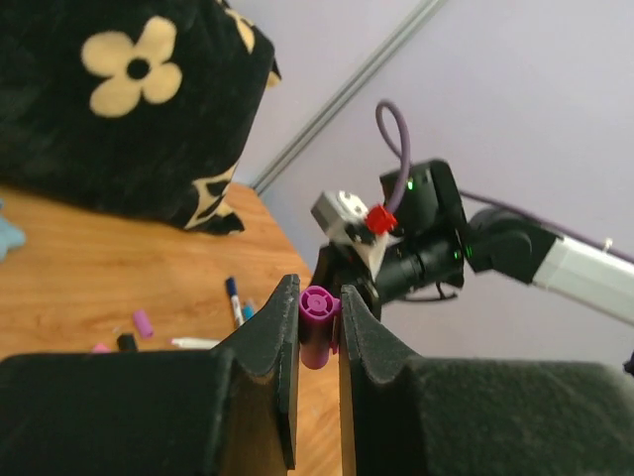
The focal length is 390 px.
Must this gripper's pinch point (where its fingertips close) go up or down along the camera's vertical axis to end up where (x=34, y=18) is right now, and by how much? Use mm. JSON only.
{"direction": "up", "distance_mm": 192}

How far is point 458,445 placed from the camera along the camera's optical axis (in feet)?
0.099

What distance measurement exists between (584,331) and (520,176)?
1.038 ft

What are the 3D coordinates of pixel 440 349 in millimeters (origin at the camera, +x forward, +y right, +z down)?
(817, 248, 228)

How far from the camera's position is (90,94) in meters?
0.360

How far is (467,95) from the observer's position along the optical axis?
0.825m

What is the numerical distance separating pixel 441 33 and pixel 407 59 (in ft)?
0.287

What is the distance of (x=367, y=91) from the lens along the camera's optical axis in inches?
36.62

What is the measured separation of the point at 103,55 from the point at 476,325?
0.759 m

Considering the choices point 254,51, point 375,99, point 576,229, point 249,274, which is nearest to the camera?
point 254,51

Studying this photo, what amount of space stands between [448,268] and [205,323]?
0.313 meters

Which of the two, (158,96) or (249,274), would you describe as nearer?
(158,96)

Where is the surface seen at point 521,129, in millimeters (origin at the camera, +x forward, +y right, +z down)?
(774, 400, -226)

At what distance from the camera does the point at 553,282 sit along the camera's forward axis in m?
0.377

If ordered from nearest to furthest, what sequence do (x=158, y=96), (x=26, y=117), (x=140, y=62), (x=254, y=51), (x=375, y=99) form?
1. (x=26, y=117)
2. (x=140, y=62)
3. (x=158, y=96)
4. (x=254, y=51)
5. (x=375, y=99)

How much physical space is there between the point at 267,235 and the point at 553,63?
0.674 m

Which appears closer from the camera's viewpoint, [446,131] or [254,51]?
[254,51]

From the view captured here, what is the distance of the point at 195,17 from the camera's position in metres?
0.420

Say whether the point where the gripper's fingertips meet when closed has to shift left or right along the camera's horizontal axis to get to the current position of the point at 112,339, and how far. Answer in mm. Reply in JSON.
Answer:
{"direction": "left", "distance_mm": 210}

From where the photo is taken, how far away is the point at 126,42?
0.357 m

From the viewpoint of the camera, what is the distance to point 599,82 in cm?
71.7

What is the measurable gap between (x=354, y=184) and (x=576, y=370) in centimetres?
91.0

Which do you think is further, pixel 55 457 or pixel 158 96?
pixel 158 96

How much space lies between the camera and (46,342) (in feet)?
1.095

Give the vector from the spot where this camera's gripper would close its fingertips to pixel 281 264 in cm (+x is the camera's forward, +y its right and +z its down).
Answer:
(65.3, -8.5, 2.8)

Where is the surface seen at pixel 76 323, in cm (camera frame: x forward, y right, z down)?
(36.7, -23.6, 7.9)

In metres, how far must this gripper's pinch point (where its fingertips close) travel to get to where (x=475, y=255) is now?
0.265
